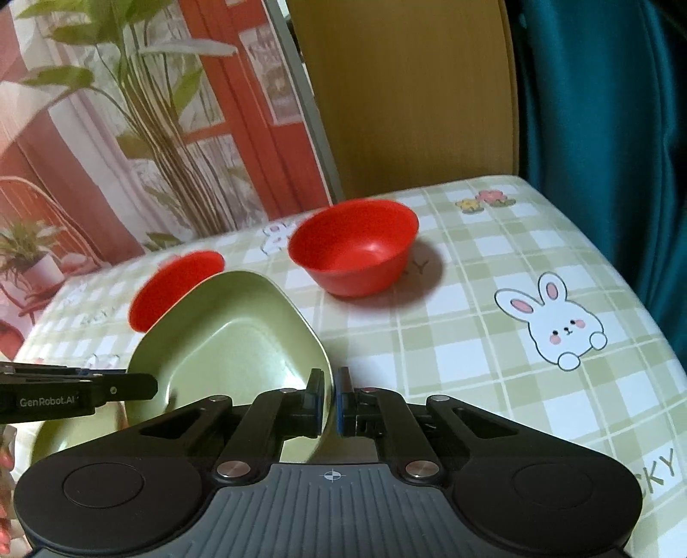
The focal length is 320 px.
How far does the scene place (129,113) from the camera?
0.364 meters

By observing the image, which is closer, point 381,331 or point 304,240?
point 381,331

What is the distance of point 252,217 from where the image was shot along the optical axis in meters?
0.518

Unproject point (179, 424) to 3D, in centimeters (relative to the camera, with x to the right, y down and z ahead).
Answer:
(-3.9, 3.3, 7.3)

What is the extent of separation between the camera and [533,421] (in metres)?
0.167

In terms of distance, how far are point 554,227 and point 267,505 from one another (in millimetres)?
381

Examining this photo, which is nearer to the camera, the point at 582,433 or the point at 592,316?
the point at 582,433

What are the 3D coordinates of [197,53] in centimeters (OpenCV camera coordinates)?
(-17.7, -33.3, 31.5)

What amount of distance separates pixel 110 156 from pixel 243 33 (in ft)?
0.981

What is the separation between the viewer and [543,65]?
0.256 m

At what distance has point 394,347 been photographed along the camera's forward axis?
244mm

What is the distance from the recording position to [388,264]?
0.819 feet

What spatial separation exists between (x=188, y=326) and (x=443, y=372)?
185 millimetres

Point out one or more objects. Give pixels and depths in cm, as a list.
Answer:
- checked tablecloth (494, 343): 21.9 cm

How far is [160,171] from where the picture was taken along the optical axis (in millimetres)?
448

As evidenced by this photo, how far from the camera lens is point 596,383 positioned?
0.163 meters

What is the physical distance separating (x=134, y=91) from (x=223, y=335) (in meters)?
0.412

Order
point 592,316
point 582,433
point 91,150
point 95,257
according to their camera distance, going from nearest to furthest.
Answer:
point 582,433
point 592,316
point 91,150
point 95,257
